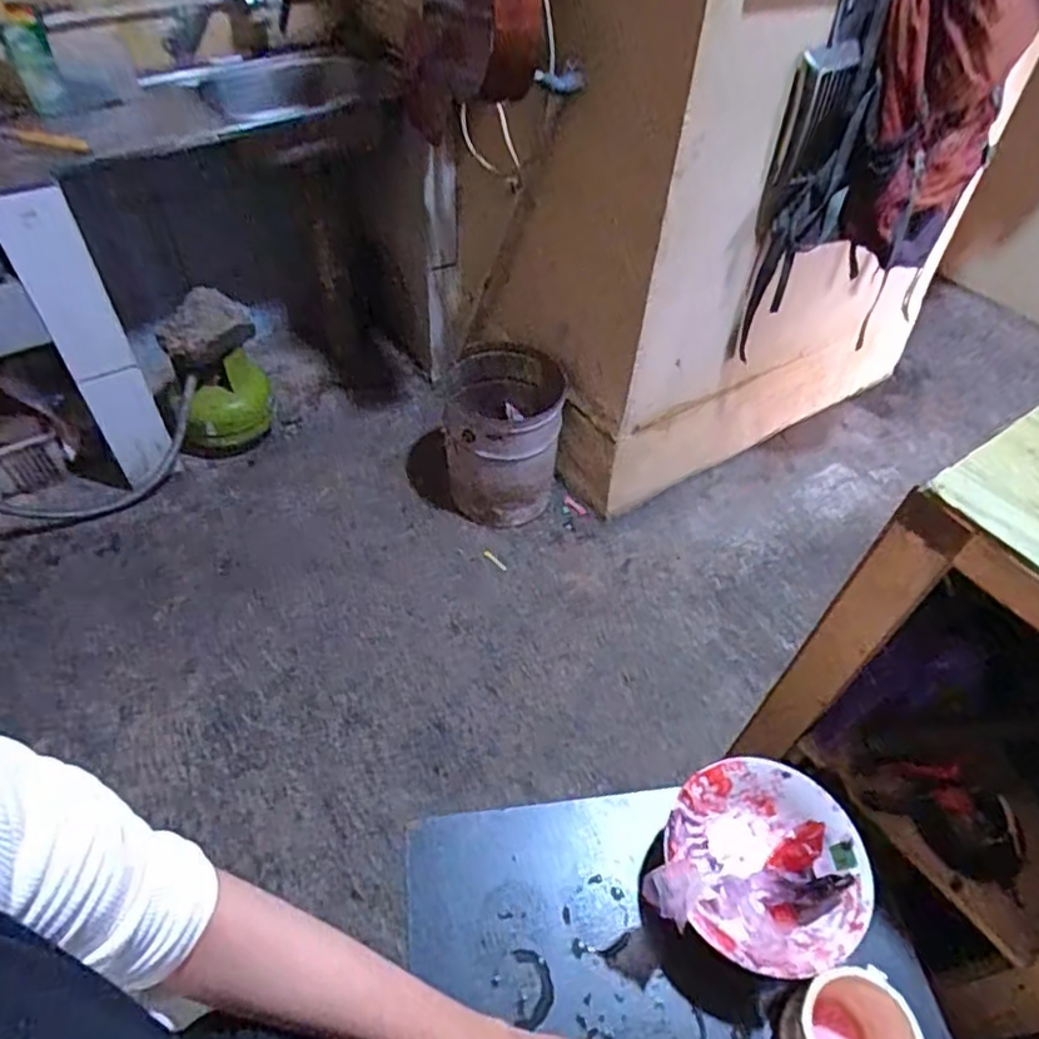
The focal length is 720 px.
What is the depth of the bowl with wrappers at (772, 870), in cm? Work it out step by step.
Opposite edges: (671, 807), (868, 930)
Real size ~ 18.3 cm
Apparent size = sqrt((868 - 671)**2 + (930 - 807)**2) = 232 px
Depth = focal length * real size / apparent size = 720 * 18.3 / 232 = 56.8 cm
